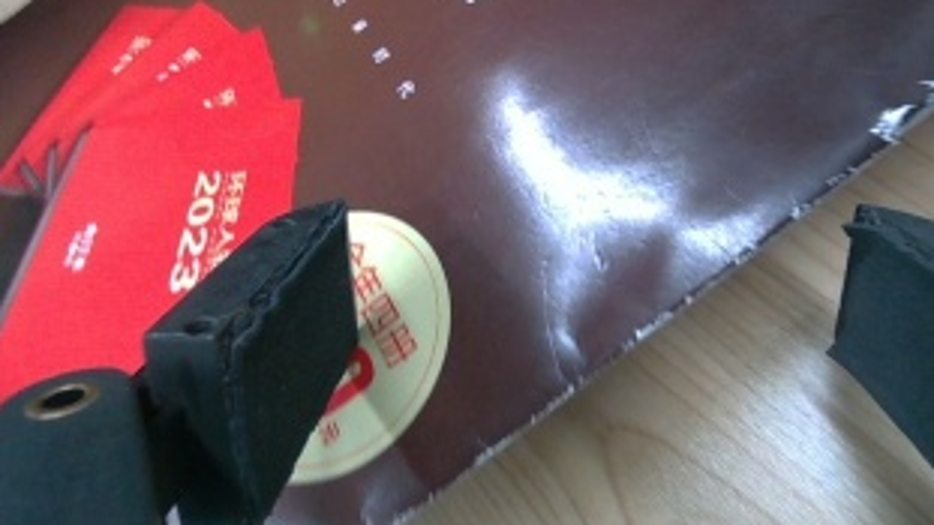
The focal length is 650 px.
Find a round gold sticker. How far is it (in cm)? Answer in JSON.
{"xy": [391, 340], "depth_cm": 9.3}
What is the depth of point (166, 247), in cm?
12.5
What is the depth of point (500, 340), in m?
0.088
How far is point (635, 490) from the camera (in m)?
0.112
